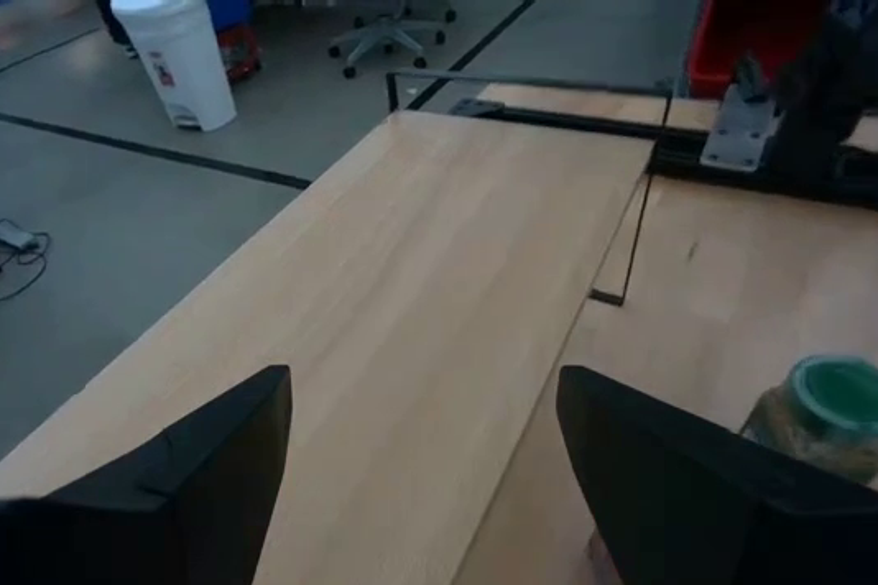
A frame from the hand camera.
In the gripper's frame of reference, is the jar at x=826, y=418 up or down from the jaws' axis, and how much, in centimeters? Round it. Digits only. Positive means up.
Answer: -7
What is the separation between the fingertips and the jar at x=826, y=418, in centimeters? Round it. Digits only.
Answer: 23
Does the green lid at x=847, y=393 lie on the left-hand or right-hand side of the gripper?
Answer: right
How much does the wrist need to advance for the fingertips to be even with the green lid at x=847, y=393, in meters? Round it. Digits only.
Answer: 0.12
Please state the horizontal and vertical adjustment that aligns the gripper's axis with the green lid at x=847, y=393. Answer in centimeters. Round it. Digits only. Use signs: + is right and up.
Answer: [21, -7]
